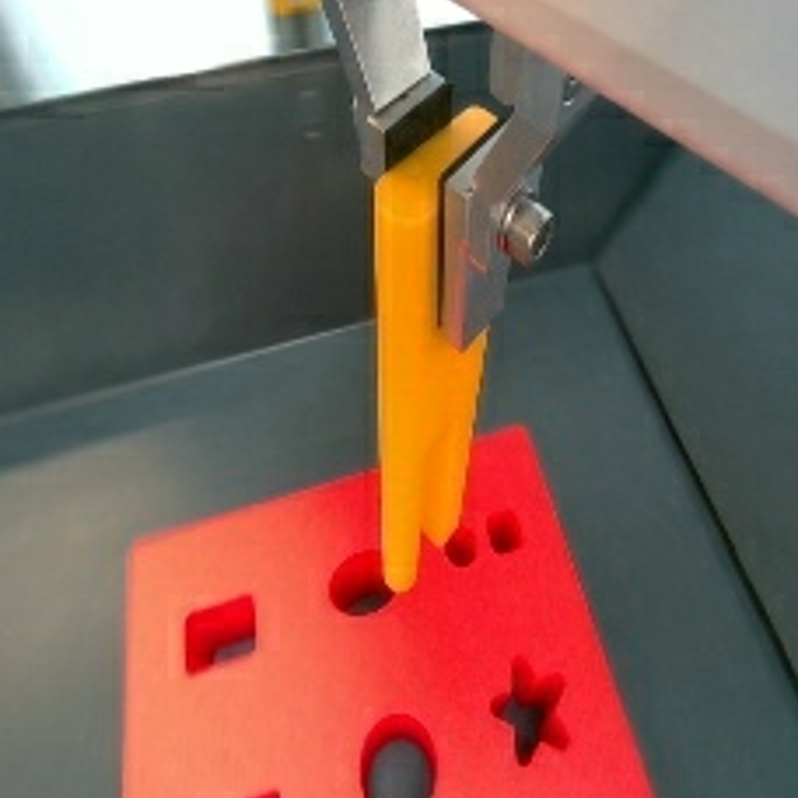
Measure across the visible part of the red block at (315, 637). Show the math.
Real size ≈ 23.5 cm
Endpoints: (127, 637), (596, 637)
Size in pixels = 596 - 127 = 469 px
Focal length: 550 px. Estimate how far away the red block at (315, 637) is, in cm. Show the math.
Distance = focal length × real size / size in pixels = 550 × 23.5 / 469 = 27.6 cm
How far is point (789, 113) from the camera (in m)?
0.06
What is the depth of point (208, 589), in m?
0.28
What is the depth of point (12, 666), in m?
0.31
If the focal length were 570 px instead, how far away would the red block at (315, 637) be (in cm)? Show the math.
Distance = focal length × real size / size in pixels = 570 × 23.5 / 469 = 28.6 cm
